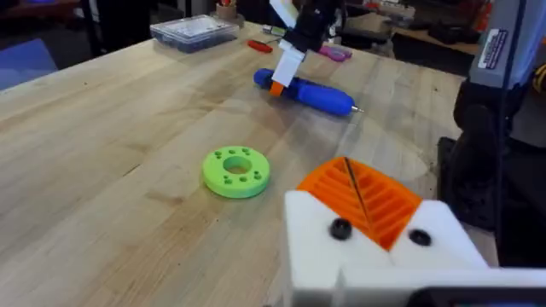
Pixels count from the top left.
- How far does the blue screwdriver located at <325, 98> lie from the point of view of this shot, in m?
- Approximately 0.567 m.
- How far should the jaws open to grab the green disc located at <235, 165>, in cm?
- I'd say 8.4 cm.
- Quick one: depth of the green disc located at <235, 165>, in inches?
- The depth is 16.9 in.
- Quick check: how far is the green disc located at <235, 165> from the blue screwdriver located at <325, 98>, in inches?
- Around 9.2 in, point to point.
